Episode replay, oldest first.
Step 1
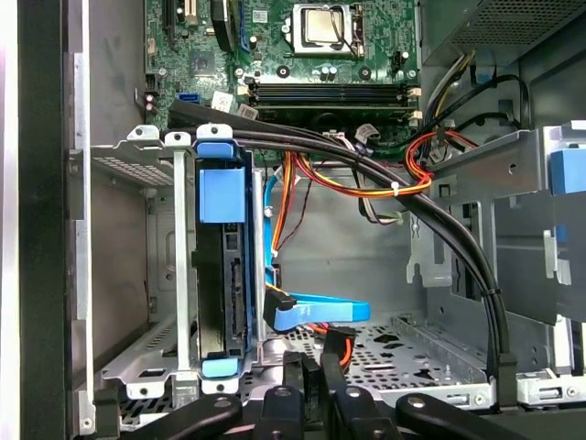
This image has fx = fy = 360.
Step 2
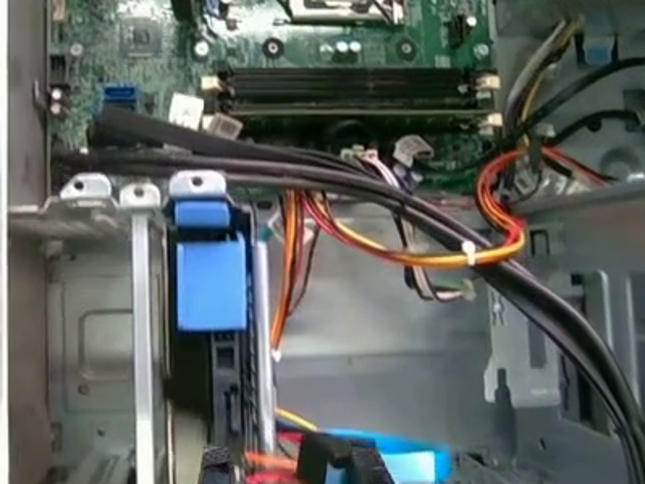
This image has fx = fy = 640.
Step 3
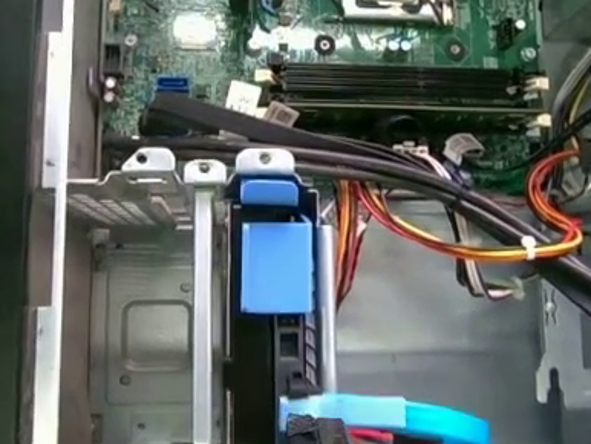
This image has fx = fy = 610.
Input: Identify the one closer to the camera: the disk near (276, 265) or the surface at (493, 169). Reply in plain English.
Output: The disk near (276, 265) is the nearer one.
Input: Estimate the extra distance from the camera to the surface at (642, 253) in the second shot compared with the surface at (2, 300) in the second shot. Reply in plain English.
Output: 82 mm more distance.
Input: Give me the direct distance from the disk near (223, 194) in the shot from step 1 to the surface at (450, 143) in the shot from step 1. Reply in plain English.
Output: It's about 224 mm.
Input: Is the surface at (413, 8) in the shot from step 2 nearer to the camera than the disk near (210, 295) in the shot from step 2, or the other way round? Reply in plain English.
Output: The disk near (210, 295) in the shot from step 2, I think.
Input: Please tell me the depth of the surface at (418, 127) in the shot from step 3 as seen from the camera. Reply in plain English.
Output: About 307 mm from the camera.
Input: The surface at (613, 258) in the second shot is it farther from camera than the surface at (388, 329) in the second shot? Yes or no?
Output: No.
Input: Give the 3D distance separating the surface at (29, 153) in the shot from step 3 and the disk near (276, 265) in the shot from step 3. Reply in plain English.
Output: The distance is about 74 mm.
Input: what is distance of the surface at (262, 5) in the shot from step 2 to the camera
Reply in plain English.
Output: Maybe 345 mm.
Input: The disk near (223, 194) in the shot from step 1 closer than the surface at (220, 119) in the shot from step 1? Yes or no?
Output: Yes.
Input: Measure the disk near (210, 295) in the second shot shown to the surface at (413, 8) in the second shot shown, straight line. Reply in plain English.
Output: Close to 239 mm.
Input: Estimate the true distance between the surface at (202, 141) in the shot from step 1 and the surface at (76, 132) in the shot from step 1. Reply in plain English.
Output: Looks like 56 mm.
